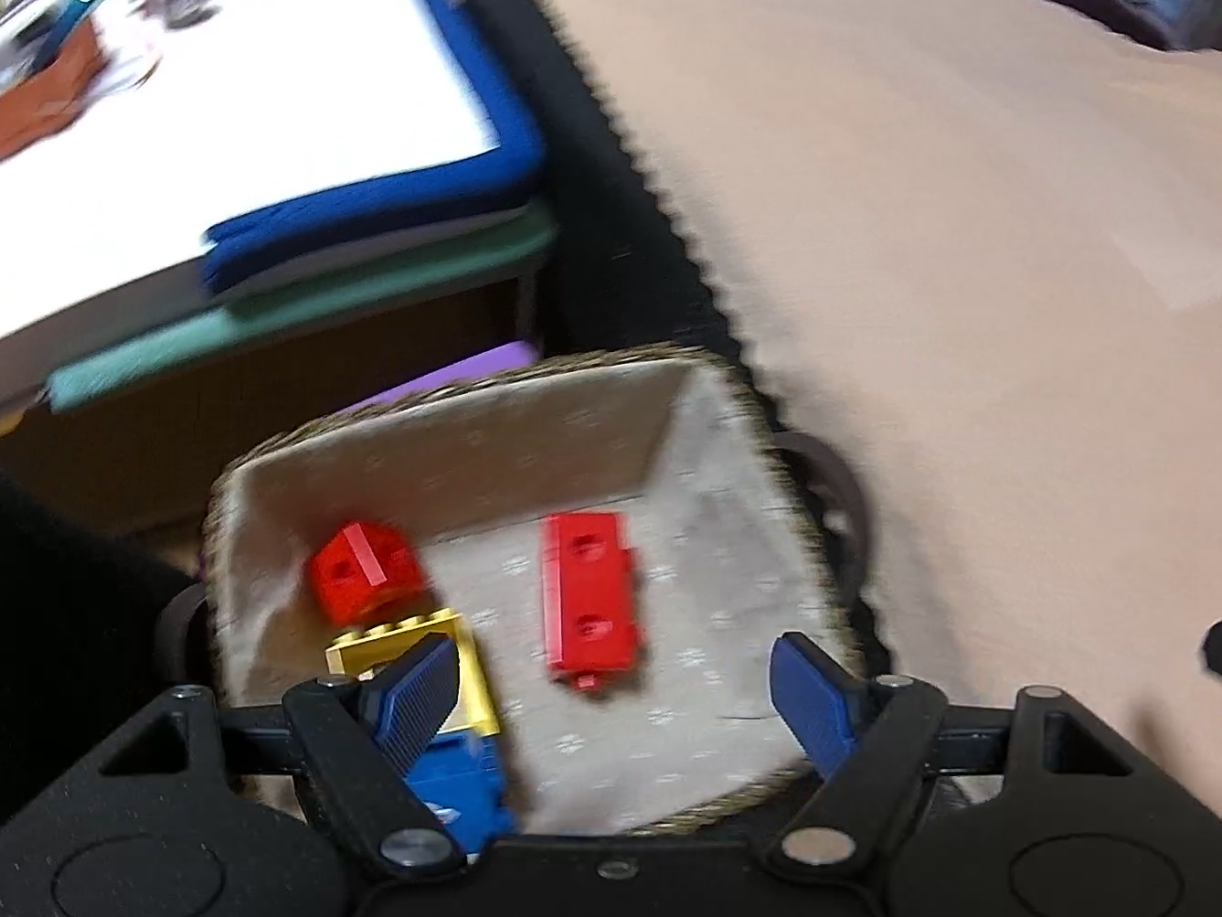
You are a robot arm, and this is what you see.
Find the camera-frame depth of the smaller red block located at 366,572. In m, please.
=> 0.283m
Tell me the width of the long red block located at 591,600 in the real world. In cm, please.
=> 4.1cm
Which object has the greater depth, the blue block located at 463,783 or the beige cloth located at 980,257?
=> The beige cloth
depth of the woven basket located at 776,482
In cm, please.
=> 27.8cm
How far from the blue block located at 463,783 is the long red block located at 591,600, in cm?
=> 10.3cm
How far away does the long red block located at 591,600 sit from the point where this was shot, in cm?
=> 29.9cm
